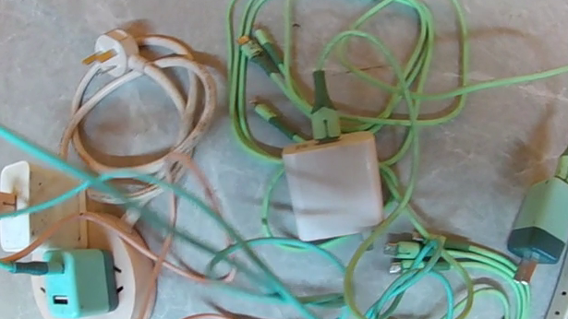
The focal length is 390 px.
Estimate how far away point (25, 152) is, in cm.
31.9
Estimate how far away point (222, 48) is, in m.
0.283
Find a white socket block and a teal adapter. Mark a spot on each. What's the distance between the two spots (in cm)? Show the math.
White socket block: at (332, 180), depth ~ 19.9 cm
Teal adapter: at (81, 290), depth ~ 19.5 cm
Difference in the image plane ~ 15.2 cm
Depth difference = 19.9 - 19.5 = 0.4 cm
Total distance = sqrt(difference in the image plane**2 + depth difference**2) = sqrt(15.2**2 + 0.4**2) = 15.2 cm
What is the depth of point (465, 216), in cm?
21.0
